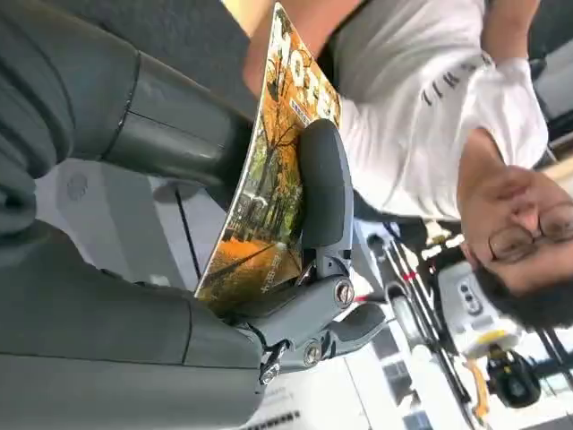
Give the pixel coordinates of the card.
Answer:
(264, 192)

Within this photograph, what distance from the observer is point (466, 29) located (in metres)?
0.759

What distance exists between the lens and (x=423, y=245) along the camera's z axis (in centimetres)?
173.5

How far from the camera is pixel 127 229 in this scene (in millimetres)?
1109

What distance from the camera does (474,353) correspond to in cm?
155.1

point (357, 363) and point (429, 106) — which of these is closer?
point (429, 106)

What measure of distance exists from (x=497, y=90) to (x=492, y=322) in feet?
3.692

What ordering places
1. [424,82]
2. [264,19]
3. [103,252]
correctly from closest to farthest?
[264,19]
[424,82]
[103,252]

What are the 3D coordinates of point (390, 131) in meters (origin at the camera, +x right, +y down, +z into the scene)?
(0.186, -0.148, 0.680)

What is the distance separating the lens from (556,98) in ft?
8.385

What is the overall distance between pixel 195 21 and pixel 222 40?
0.465 feet

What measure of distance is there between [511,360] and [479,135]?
4.160 feet

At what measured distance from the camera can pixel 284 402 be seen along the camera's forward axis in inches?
192.47

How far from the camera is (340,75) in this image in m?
0.783

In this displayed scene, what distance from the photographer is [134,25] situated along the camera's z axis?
1330 mm

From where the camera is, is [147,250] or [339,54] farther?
[147,250]

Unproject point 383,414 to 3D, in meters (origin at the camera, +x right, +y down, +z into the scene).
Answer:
(1.370, 2.807, 5.341)

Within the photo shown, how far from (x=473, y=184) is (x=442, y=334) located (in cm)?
121.0
